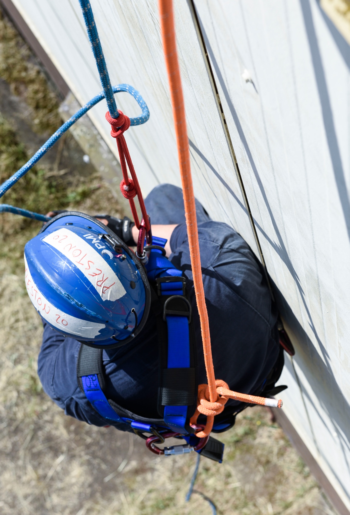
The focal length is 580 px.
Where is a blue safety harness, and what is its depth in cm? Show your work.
Pixel: (169, 361)
Endpoints: (163, 239), (166, 452)
Size in pixels = √((166 − 163)² + (452 − 239)²) = 213 px
Real size ≈ 39.7 cm
Distance = focal length × real size ÷ size in pixels = 580 × 39.7 ÷ 213 = 108.1 cm
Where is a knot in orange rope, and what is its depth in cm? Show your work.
Pixel: (209, 406)
Endpoints: (198, 437), (218, 379)
Size in pixels = √((218 − 198)² + (437 − 379)²) = 61 px
Real size ≈ 11.4 cm
Distance = focal length × real size ÷ size in pixels = 580 × 11.4 ÷ 61 = 108.4 cm
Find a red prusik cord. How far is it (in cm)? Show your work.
Pixel: (126, 181)
Endpoints: (117, 109), (142, 248)
Size in pixels = √((142 − 117)² + (248 − 109)²) = 141 px
Real size ≈ 25.4 cm
Distance = focal length × real size ÷ size in pixels = 580 × 25.4 ÷ 141 = 104.5 cm
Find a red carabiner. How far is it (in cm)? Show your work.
Pixel: (142, 238)
Endpoints: (140, 258), (147, 215)
Size in pixels = √((147 − 140)² + (258 − 215)²) = 44 px
Real size ≈ 8.8 cm
Distance = focal length × real size ÷ size in pixels = 580 × 8.8 ÷ 44 = 116.0 cm
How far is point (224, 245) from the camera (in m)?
1.186
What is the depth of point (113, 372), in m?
1.129
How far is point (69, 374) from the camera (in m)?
1.200
